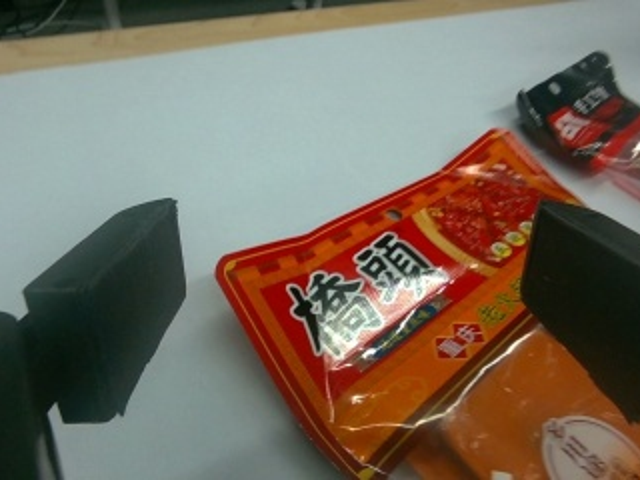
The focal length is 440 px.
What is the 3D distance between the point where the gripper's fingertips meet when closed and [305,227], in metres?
0.089

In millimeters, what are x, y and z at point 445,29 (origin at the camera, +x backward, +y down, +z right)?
(-353, -173, 102)

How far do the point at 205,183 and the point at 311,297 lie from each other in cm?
8.1

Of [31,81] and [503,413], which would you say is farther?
[31,81]

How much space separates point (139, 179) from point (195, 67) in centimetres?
10.3

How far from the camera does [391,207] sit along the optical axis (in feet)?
0.672

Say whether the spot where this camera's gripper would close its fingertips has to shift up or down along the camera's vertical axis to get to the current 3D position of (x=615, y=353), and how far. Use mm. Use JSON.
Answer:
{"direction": "down", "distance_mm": 24}

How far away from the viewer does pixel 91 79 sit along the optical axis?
0.246 metres

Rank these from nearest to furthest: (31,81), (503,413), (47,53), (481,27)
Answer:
(503,413) < (31,81) < (47,53) < (481,27)

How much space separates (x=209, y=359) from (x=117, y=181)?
0.325 ft

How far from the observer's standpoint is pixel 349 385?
0.143m

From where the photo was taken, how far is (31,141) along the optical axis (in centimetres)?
20.8

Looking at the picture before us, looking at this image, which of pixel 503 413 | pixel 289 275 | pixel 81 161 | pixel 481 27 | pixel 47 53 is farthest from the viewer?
pixel 481 27

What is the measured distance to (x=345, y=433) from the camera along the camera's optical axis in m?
0.132

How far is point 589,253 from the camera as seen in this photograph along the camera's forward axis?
0.260 feet

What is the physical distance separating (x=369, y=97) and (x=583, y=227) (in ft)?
0.689

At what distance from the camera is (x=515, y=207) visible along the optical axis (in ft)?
0.698

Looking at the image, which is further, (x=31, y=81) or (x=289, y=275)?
(x=31, y=81)

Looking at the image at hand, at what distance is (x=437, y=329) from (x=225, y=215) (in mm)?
102

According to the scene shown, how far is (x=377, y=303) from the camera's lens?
16.5cm

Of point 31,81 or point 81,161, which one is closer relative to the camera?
point 81,161

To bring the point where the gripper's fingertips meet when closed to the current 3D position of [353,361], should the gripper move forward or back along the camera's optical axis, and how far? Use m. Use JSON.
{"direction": "forward", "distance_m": 0.041}

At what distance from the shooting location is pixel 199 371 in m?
0.148

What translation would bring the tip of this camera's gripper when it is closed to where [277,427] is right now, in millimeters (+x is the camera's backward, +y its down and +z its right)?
(-32, 65, -20)

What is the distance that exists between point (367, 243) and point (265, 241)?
0.143ft

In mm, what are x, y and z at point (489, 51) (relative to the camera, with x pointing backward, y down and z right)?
(-339, -149, 133)

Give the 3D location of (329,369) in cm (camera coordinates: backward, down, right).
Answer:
(-14.6, 4.3, 0.3)
